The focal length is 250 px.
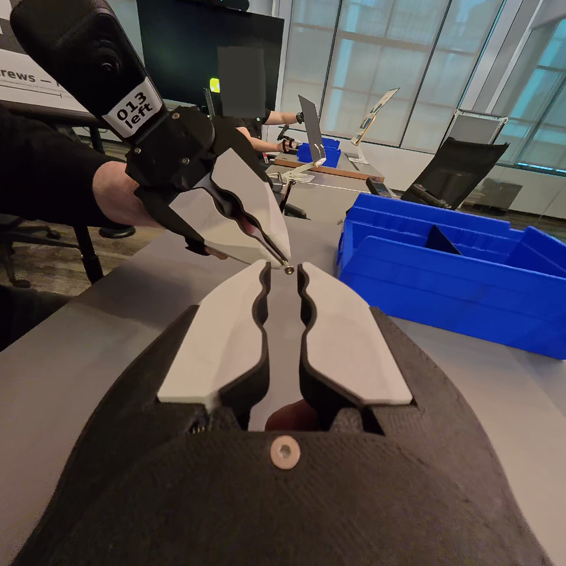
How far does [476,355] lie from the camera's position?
0.917ft

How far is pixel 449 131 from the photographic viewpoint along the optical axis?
141.8 centimetres

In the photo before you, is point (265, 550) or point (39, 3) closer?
point (265, 550)

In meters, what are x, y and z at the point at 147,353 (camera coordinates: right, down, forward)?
(-0.041, 0.021, 0.076)

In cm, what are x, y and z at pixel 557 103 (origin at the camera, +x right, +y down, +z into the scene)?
(421.8, -276.5, 371.9)

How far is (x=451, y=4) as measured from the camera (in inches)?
136.16

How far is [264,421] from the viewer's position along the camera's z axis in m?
0.189

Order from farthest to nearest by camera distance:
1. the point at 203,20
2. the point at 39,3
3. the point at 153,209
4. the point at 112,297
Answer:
1. the point at 203,20
2. the point at 112,297
3. the point at 153,209
4. the point at 39,3

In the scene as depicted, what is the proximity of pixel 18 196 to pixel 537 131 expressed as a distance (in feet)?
20.353

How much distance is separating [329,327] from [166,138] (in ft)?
0.626

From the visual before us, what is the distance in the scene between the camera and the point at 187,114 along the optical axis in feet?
0.615

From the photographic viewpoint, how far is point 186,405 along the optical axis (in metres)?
0.063

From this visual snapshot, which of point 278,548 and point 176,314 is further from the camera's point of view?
point 176,314

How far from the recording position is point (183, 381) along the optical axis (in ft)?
0.225

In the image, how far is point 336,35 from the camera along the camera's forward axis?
12.308ft

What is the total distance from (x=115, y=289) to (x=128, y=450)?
282mm

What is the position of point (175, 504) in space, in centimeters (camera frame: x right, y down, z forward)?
(-1.9, 3.9, 4.4)

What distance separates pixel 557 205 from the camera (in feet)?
14.079

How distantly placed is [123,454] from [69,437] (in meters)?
0.163

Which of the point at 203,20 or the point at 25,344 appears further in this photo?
the point at 203,20

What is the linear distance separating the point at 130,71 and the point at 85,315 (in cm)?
21.5

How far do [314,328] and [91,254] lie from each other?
0.718 metres

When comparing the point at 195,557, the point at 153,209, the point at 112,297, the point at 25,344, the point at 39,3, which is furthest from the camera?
the point at 112,297
